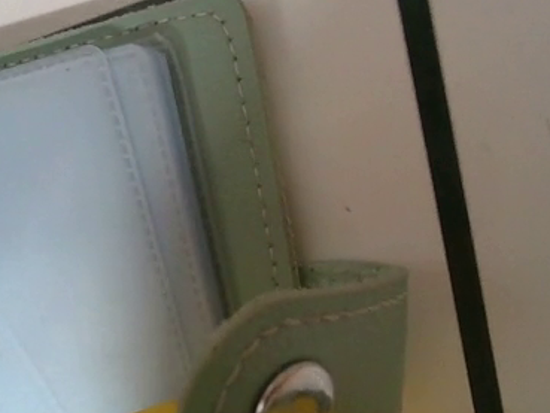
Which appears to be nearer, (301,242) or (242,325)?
(242,325)

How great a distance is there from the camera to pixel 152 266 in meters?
0.088

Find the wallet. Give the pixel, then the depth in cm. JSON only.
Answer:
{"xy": [12, 251], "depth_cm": 9.6}

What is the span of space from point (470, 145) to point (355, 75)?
0.70 inches

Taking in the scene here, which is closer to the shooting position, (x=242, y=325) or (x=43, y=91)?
(x=242, y=325)

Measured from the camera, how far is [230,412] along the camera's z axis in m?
0.061

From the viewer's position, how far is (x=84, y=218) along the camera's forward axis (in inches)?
3.55

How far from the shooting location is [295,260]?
9.0 cm

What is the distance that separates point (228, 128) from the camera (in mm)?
86

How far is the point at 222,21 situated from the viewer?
84 mm

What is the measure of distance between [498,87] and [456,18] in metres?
0.010

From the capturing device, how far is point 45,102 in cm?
8.9

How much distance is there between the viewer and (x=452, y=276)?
84 millimetres

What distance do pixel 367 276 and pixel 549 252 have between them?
0.024 meters

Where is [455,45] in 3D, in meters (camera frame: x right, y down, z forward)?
(0.023, -0.021, 0.078)

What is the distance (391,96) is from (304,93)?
0.012 meters

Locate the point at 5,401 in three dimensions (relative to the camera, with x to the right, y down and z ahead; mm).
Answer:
(-50, 36, 104)
